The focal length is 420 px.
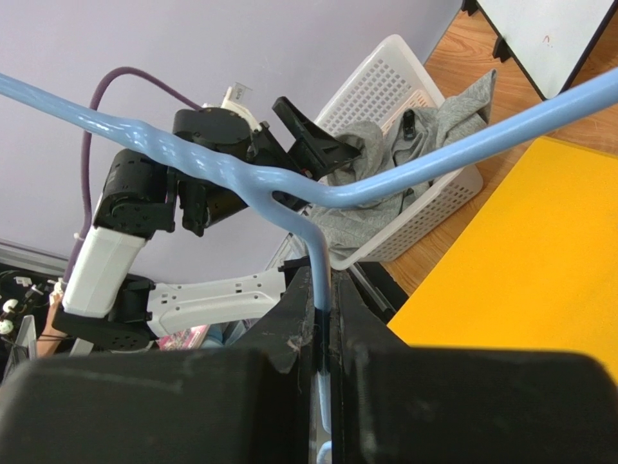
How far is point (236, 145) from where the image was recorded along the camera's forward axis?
37.4 cm

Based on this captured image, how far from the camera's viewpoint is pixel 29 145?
2.257 ft

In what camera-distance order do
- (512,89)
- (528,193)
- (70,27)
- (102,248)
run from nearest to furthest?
(528,193)
(102,248)
(512,89)
(70,27)

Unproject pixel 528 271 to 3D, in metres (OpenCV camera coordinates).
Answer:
(0.204, 0.037, 0.374)

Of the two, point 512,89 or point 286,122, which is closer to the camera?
point 286,122

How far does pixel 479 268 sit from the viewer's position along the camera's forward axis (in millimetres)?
413

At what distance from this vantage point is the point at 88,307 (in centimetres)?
51.8

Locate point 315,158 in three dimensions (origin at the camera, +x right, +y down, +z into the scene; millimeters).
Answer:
(8, -81, 459)

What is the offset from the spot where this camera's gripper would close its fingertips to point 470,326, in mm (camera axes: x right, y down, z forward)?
(149, 74, 242)

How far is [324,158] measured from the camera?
1.502ft

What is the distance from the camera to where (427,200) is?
0.496 metres

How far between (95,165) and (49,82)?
0.143 metres

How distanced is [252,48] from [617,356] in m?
0.682

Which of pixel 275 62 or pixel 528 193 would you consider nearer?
pixel 528 193

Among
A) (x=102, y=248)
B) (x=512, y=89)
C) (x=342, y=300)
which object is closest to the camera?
(x=342, y=300)

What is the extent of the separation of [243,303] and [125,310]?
155mm

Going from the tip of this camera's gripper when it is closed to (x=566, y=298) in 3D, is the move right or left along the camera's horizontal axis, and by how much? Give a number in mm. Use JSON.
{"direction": "right", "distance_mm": 212}

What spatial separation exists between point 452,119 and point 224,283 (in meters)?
0.382

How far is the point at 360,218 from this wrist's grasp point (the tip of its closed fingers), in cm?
48.6

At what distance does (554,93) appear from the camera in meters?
0.484

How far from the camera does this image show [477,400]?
0.102ft

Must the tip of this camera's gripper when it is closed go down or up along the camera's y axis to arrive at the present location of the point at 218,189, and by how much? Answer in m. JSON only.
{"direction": "up", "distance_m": 0.060}

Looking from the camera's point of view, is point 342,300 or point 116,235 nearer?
point 342,300

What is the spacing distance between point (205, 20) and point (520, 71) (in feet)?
1.635

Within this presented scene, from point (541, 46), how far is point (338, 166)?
0.304 metres

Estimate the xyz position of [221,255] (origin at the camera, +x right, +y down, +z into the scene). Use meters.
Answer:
(-0.190, 0.051, 0.921)

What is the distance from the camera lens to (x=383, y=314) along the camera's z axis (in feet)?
2.084
